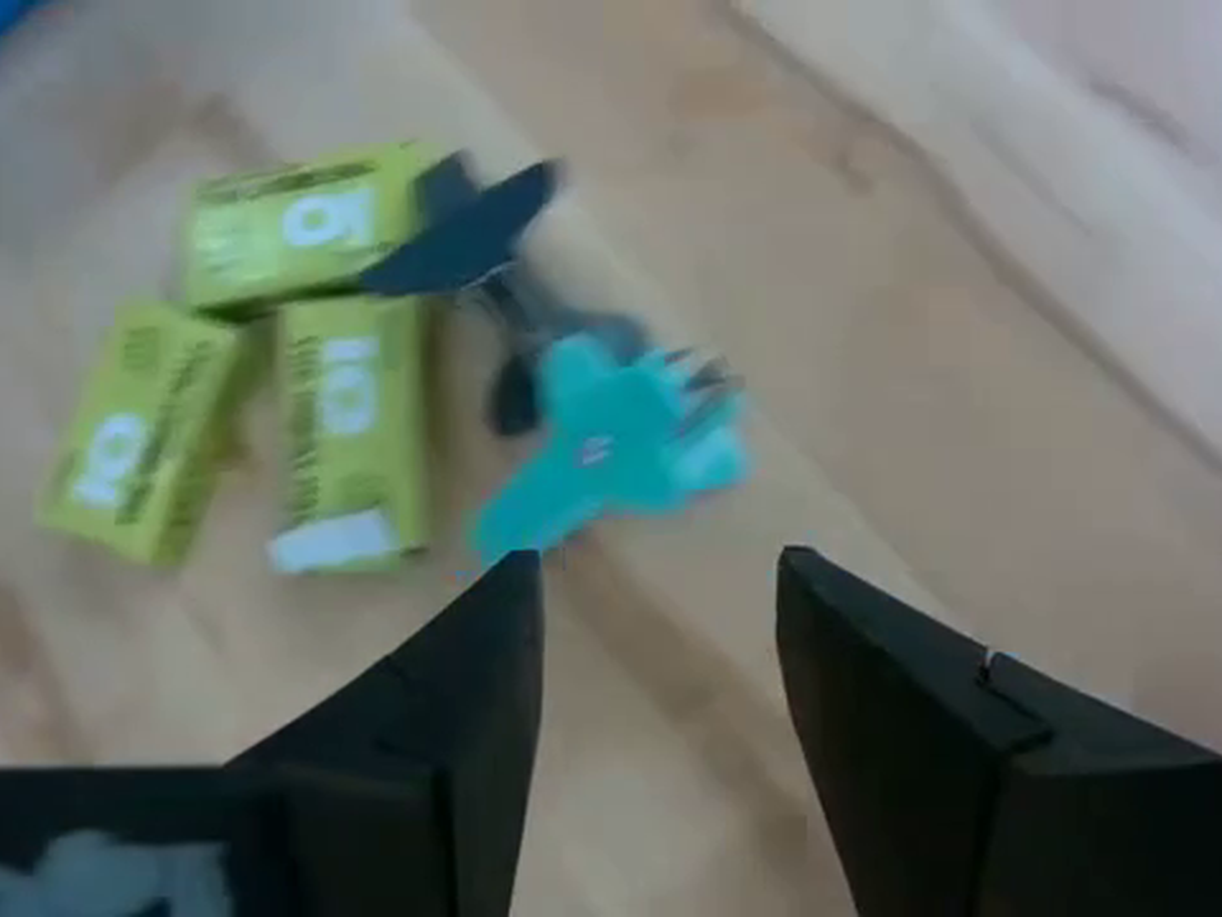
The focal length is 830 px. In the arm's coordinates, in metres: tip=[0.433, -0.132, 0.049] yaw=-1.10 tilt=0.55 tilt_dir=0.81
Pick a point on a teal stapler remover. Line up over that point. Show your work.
Teal stapler remover: pixel (604, 452)
Going straight down, the gripper lands at: (713, 597)
Offset right in the image ≈ -0.013 m
Offset up in the image ≈ 0.022 m
Image right, in the arm's axes = (cos(yaw), sin(yaw)) = (cos(-1.10), sin(-1.10)) = (0.454, -0.891)
Image up, in the arm's axes = (-sin(yaw), cos(yaw)) = (0.891, 0.454)
Move = offset right × image right + offset up × image up = -0.013 × (0.454, -0.891) + 0.022 × (0.891, 0.454) = (0.014, 0.022) m
New position = tip + move = (0.433, -0.132) + (0.014, 0.022) = (0.447, -0.110) m
Length of the move = √(0.014² + 0.022²) = 0.026 m
Lined up before moving (within 0.02 m)? 0.026 ≥ 0.02, so no
